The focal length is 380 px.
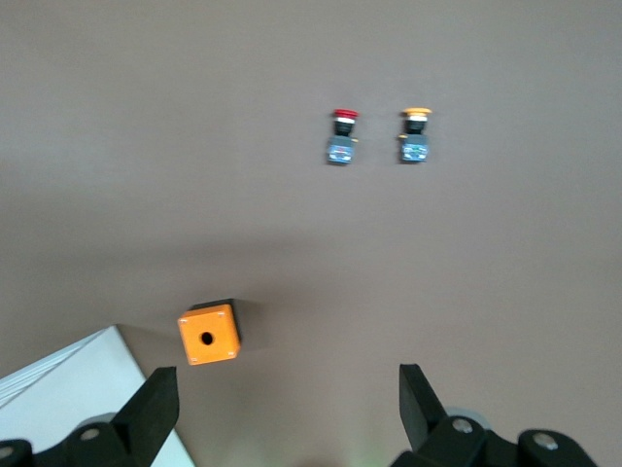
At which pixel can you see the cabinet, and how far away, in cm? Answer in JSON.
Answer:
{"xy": [69, 389], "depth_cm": 49.2}

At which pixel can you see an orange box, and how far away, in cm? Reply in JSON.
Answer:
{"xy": [208, 334], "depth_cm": 58.1}

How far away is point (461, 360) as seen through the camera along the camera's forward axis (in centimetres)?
63.8

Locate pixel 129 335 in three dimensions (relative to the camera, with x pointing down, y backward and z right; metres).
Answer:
(0.171, -0.640, -0.314)

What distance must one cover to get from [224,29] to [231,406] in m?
0.617

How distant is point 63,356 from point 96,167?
0.305 meters

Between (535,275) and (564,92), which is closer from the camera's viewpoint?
(564,92)

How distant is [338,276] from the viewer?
618 millimetres

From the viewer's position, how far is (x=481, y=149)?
581mm

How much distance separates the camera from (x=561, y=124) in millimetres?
573

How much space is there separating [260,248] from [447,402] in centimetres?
42.0

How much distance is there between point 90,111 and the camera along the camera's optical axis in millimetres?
582

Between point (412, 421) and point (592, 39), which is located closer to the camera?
point (412, 421)

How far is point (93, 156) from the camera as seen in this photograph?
593 mm

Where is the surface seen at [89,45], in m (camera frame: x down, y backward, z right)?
(-0.289, -0.567, -0.340)

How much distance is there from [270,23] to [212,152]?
21.1 cm

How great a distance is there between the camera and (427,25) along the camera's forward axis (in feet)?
1.817

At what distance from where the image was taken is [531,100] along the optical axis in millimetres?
568
